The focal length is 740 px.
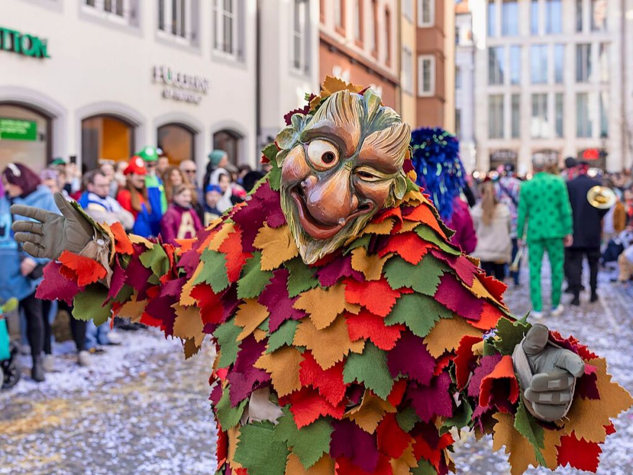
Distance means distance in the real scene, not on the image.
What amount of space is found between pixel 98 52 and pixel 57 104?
1179 mm

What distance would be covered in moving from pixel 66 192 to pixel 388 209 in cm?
585

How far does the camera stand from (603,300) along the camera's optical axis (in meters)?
9.15

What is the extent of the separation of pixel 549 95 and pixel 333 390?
1910 inches

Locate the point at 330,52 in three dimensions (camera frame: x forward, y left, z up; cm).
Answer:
(1816, -35, 454)

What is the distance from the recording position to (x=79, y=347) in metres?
5.80

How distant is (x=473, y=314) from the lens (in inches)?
67.6

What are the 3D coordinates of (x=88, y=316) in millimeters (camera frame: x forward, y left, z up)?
(2104, 650, -225)

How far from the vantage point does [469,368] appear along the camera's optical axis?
1.57m

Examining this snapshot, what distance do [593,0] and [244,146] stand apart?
4023 cm

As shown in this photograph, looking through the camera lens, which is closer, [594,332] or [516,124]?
[594,332]

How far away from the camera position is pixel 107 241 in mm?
2074

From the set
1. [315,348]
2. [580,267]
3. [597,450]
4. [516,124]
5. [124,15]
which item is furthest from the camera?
[516,124]

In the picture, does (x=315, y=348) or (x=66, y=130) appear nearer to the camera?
(x=315, y=348)

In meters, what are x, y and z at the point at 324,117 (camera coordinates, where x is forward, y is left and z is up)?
(1.71, -0.02, 0.28)

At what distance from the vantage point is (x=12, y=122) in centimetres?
915

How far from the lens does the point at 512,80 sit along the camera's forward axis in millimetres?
47656

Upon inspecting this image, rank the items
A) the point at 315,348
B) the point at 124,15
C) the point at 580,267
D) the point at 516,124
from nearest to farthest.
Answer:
the point at 315,348 → the point at 580,267 → the point at 124,15 → the point at 516,124

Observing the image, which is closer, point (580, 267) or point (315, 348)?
point (315, 348)

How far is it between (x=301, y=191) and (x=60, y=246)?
749mm

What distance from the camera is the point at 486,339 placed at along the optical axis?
5.11 feet

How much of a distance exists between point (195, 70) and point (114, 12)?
219 cm

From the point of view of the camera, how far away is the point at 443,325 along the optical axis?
1720 mm
